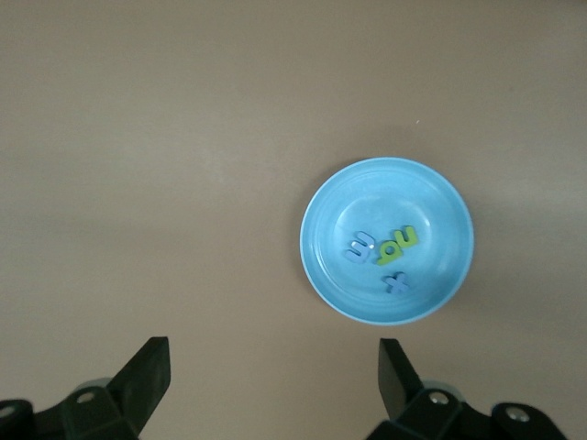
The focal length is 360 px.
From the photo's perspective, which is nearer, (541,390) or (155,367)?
(155,367)

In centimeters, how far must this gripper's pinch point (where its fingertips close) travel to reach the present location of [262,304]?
30.8

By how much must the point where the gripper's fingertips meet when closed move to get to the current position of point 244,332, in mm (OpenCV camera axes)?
(-59, 83, 310)

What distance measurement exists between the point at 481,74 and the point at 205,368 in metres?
0.510

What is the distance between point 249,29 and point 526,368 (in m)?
0.542

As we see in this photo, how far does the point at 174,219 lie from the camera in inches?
18.37

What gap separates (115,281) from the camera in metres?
0.486

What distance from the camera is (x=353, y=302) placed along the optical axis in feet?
1.453

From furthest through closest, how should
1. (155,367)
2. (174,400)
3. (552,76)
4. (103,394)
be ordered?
(174,400)
(552,76)
(155,367)
(103,394)

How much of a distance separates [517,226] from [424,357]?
19.8cm

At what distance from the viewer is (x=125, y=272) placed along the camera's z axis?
482mm

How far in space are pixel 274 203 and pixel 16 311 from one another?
0.408 m

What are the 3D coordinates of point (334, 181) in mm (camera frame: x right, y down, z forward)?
(45, -49, 419)

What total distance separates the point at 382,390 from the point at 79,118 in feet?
1.639

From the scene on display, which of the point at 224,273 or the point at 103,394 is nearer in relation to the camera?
the point at 103,394

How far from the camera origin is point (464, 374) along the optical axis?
0.451 m

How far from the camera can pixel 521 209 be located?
0.422m

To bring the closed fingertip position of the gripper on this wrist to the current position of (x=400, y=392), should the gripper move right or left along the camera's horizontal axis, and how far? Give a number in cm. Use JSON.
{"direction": "right", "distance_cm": 4.5}

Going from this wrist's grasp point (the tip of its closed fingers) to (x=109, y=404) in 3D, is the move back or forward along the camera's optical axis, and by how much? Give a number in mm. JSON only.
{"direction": "back", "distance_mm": 64}

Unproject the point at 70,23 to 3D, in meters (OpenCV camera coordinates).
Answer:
(-0.290, -0.257, 0.452)

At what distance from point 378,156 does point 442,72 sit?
4.74 inches

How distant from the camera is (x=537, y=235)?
0.423 m

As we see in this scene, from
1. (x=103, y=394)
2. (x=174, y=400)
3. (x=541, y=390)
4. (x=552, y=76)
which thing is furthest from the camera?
(x=174, y=400)

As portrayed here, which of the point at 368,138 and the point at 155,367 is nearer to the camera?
the point at 155,367

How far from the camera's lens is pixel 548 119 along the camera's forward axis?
0.408 meters

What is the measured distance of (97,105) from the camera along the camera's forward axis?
18.12 inches

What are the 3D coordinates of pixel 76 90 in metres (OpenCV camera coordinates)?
(-0.288, -0.175, 0.461)
